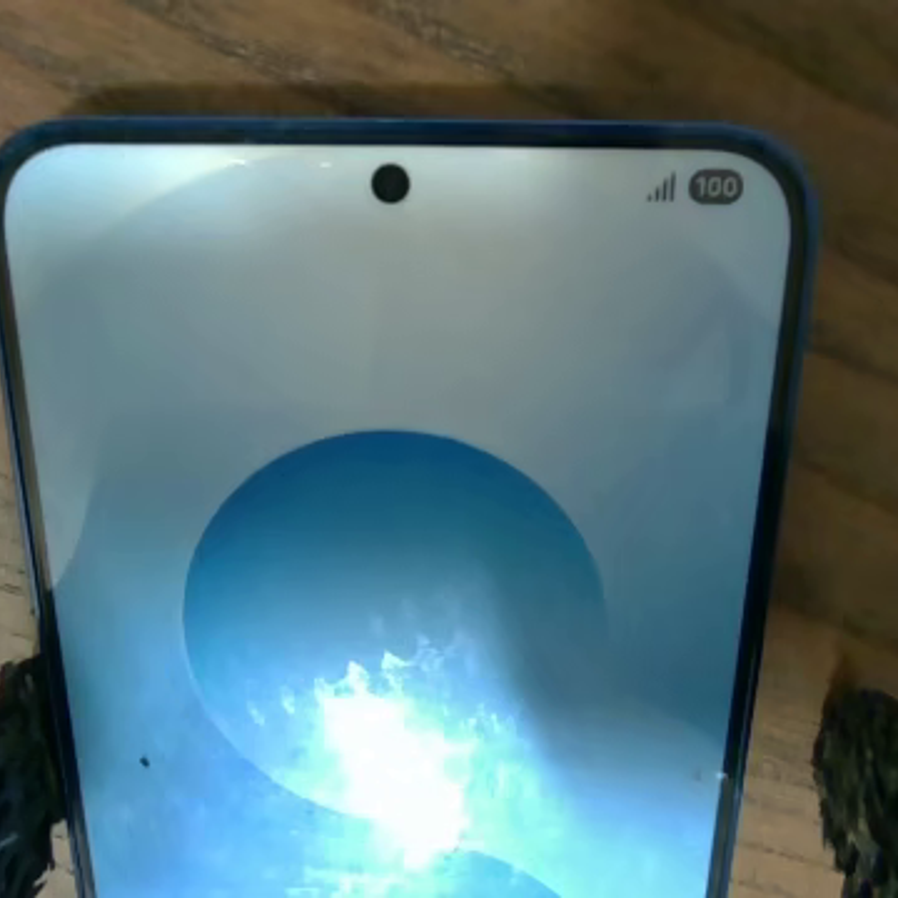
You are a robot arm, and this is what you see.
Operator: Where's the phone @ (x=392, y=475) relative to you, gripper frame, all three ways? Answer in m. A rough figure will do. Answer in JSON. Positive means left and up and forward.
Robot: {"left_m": 0.00, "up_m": 0.03, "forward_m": 0.00}
